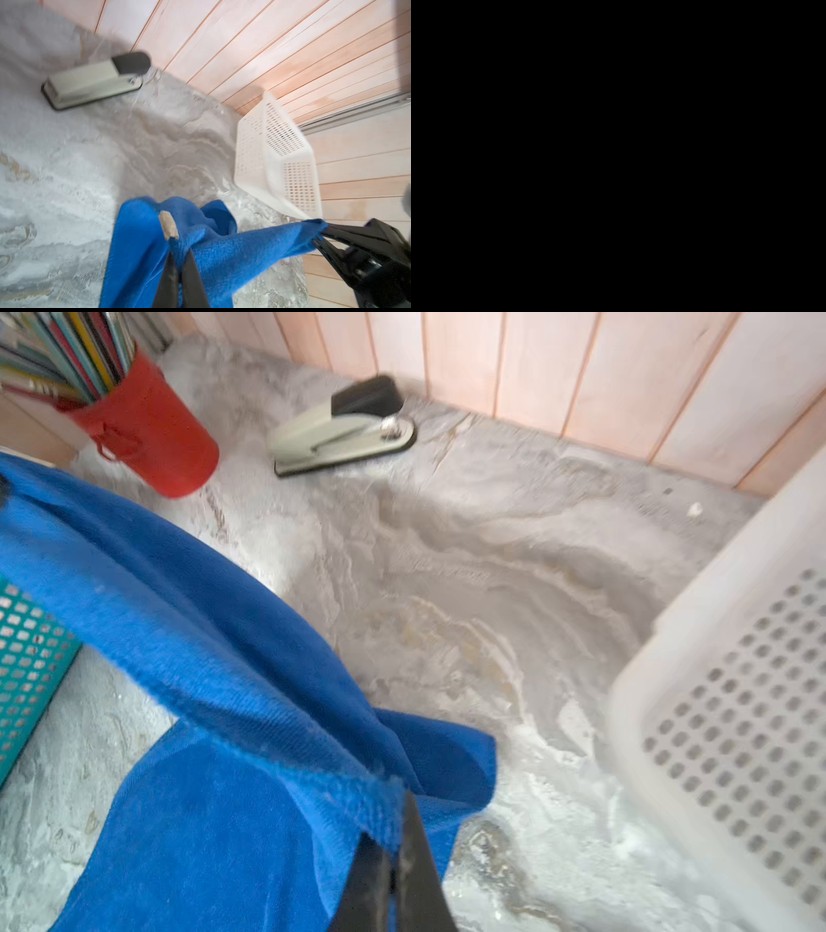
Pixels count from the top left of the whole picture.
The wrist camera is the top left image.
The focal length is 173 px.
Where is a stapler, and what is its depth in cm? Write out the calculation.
Pixel: (93, 83)
Endpoints: (44, 95), (151, 66)
Span in the image = √((151 - 44)² + (95 - 66)²) = 111 px
Actual span ≈ 15.1 cm
Distance from the camera = focal length · actual span / span in the image = 173 · 15.1 / 111 = 23.5 cm
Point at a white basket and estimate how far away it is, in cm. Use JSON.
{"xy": [274, 159], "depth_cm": 63.2}
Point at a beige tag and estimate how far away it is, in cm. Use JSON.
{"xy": [168, 226], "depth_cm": 9.4}
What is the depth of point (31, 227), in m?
0.192
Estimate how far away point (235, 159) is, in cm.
47.3
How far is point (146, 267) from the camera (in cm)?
23.9
